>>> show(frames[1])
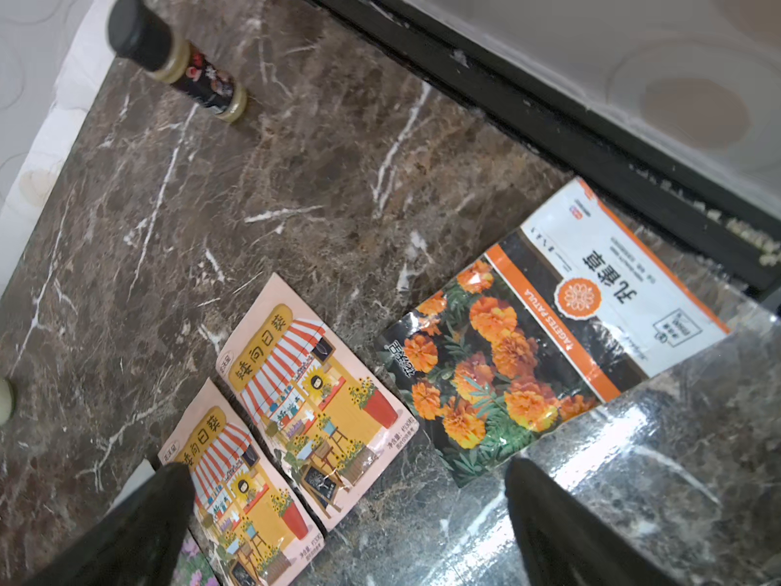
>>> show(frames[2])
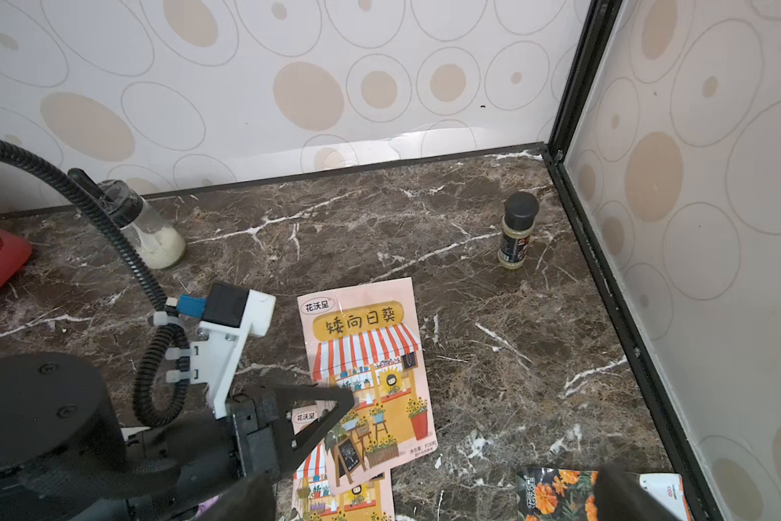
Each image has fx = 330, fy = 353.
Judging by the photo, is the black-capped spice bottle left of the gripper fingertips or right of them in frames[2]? Right
